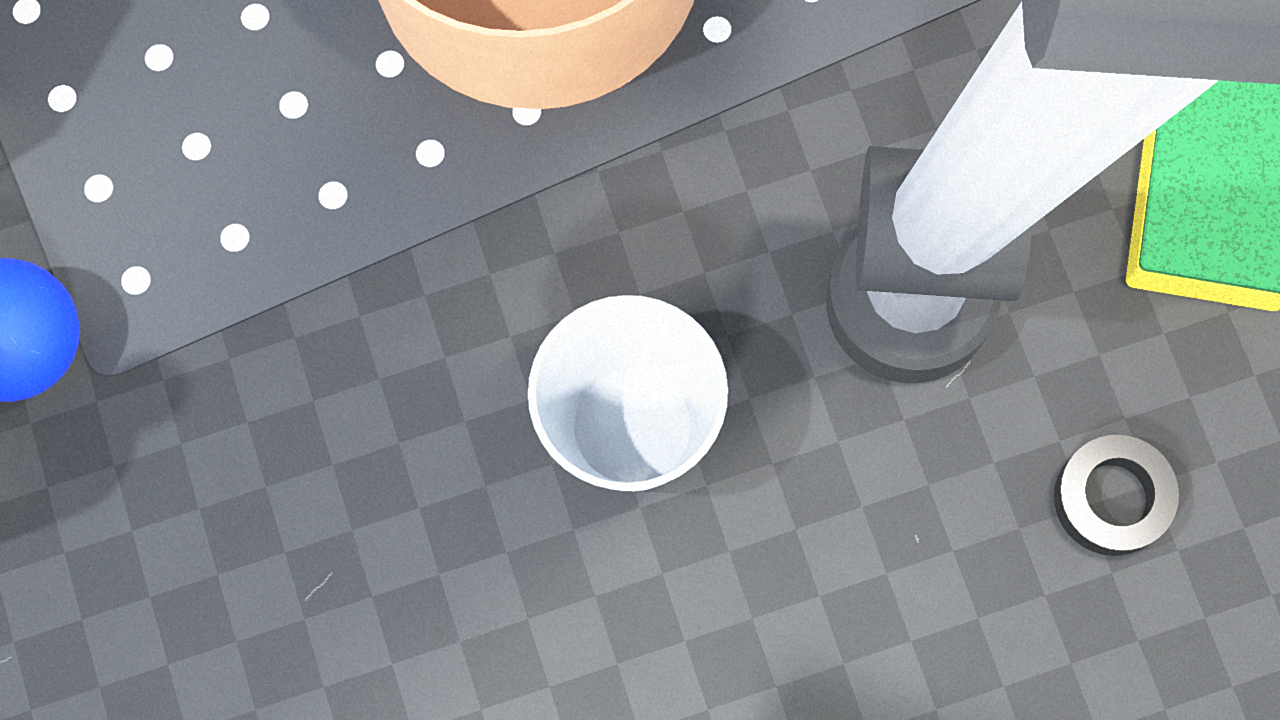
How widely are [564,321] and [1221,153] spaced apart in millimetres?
321

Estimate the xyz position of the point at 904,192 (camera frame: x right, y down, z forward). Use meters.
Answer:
(0.101, -0.064, 0.744)

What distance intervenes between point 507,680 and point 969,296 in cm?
27.8

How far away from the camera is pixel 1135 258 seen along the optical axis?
0.921 meters

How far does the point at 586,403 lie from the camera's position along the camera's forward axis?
92.7 cm

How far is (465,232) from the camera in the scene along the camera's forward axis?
0.952 meters

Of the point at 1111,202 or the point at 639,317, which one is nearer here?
the point at 639,317

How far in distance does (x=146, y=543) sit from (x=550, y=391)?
209 mm

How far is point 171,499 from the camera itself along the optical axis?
0.924m

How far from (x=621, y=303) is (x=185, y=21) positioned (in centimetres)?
28.7

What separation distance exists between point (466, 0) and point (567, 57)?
9.8 cm

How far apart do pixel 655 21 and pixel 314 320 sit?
0.217 meters

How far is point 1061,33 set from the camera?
0.353 meters

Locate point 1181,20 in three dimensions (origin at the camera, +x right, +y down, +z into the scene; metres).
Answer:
(0.096, -0.060, 0.347)

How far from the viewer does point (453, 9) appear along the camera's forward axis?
0.973 metres

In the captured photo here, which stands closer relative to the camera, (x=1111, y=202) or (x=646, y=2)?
(x=646, y=2)

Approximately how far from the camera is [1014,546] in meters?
0.910

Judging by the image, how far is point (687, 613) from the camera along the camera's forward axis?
90.6 cm

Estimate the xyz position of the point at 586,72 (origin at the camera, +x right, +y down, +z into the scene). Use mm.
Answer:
(-25, -136, 927)

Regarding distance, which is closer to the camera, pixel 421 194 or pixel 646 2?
pixel 646 2

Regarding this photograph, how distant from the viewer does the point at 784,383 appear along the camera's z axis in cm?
93.1
